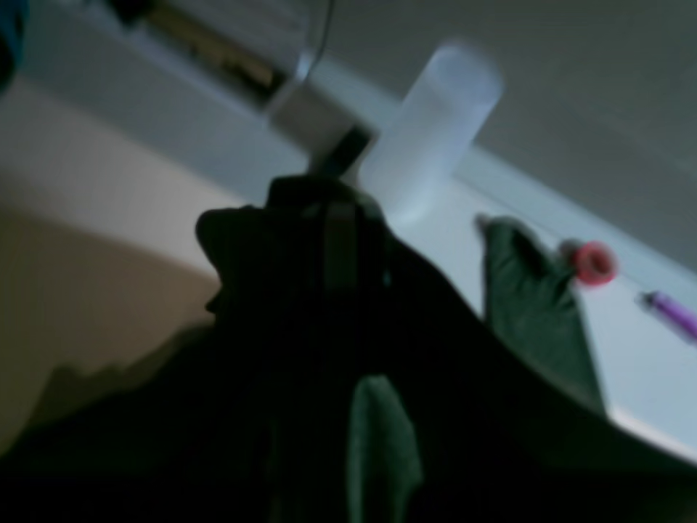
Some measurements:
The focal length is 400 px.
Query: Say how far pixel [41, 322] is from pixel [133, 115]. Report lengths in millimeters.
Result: 193 millimeters.
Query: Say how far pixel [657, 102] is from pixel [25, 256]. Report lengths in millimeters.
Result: 525 millimeters.
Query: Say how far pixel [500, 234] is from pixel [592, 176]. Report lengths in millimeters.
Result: 121 millimeters.
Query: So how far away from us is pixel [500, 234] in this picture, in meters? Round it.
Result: 0.42 meters.
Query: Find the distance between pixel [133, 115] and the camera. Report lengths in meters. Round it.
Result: 0.36 meters.
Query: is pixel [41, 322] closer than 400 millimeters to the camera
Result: Yes.
